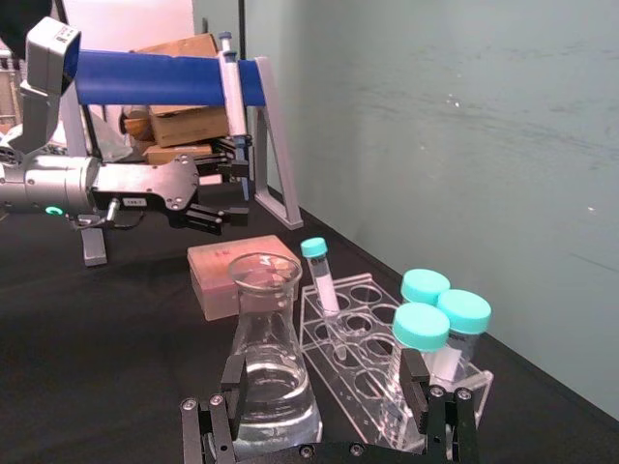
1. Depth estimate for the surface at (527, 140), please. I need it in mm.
702
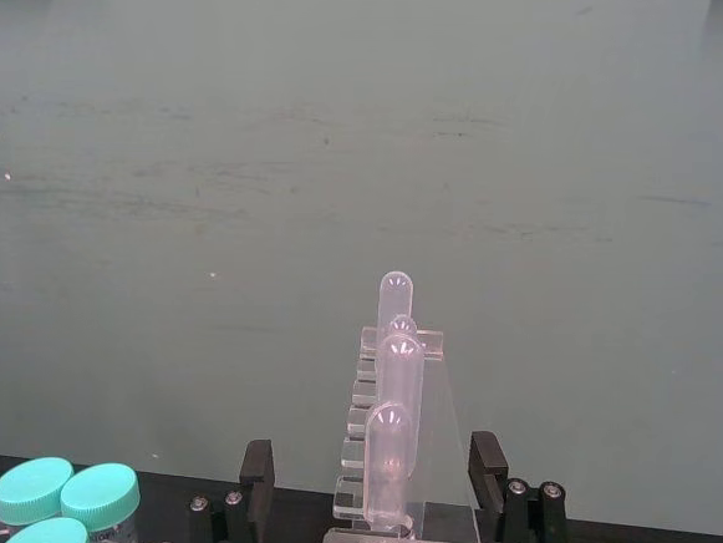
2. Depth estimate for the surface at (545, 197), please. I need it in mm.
645
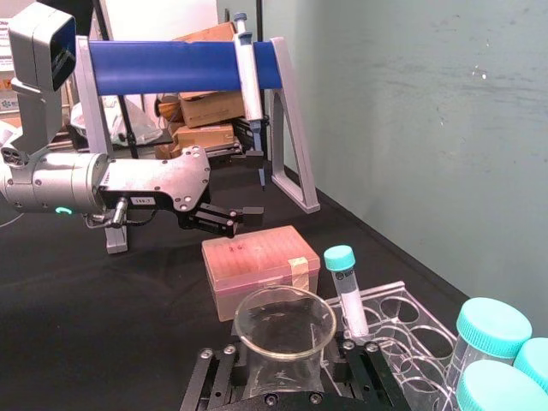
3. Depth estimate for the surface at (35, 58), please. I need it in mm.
210
